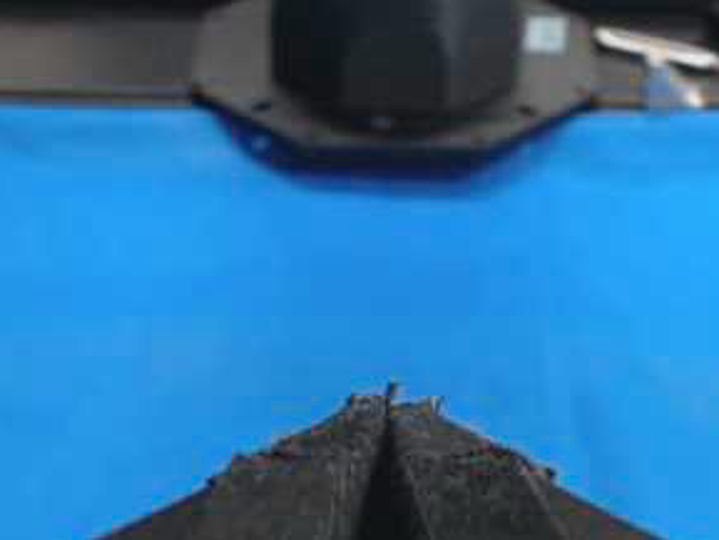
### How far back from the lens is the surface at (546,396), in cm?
It's about 62 cm away.

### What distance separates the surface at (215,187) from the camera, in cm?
That's 75 cm.

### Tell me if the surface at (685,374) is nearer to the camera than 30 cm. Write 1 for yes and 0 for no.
0

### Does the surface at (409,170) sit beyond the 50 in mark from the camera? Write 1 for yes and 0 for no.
0

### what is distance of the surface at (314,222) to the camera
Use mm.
Close to 730 mm.

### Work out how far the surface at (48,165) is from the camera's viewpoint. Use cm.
The surface at (48,165) sits about 77 cm away.

